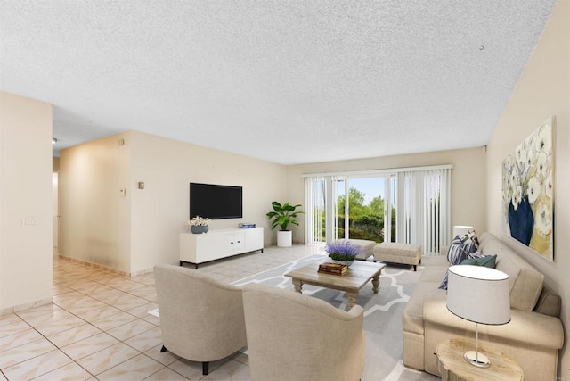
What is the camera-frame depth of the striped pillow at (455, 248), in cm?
379.1
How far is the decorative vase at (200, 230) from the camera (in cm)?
537.1
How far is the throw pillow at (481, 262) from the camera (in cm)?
251.4
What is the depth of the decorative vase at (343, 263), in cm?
388.8
